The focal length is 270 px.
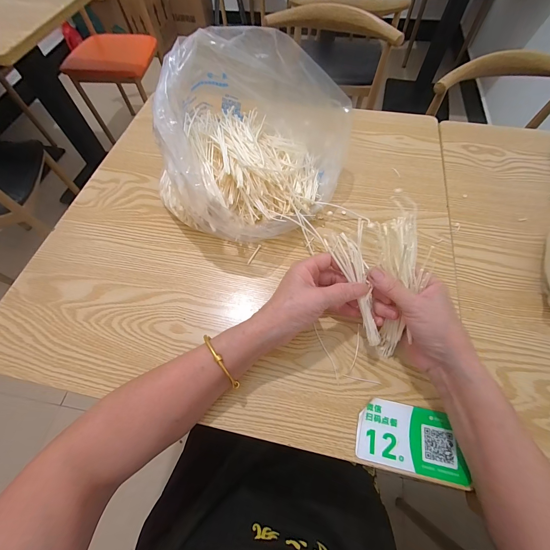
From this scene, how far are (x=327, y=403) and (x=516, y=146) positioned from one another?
547mm

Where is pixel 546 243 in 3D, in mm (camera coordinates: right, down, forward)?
(368, -42, 366)

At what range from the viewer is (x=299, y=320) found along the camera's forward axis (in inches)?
10.42

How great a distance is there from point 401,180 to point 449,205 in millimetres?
83

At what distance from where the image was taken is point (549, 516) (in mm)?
203

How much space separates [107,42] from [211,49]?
5.402 ft

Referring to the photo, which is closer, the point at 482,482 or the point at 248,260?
the point at 482,482

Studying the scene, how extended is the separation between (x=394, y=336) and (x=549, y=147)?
47.2 cm

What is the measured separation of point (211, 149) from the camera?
372 mm

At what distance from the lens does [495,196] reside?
43.0cm

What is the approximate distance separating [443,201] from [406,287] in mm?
228

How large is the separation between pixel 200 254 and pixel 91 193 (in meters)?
0.231

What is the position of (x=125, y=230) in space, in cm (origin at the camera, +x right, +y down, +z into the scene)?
(-23.1, -6.9, 41.9)

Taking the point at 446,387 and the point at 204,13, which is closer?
the point at 446,387

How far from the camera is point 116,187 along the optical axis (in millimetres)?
460

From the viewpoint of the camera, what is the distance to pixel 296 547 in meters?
0.320

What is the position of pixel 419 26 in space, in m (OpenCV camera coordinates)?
(0.876, -1.504, 1.639)

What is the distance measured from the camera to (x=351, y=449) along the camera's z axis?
0.275m

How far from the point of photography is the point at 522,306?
34.3 centimetres

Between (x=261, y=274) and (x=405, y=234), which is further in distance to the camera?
(x=261, y=274)

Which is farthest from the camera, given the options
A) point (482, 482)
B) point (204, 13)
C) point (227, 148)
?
point (204, 13)

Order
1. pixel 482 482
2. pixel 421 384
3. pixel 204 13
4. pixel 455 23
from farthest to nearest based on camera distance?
pixel 204 13, pixel 455 23, pixel 421 384, pixel 482 482

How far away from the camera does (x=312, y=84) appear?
0.390 m
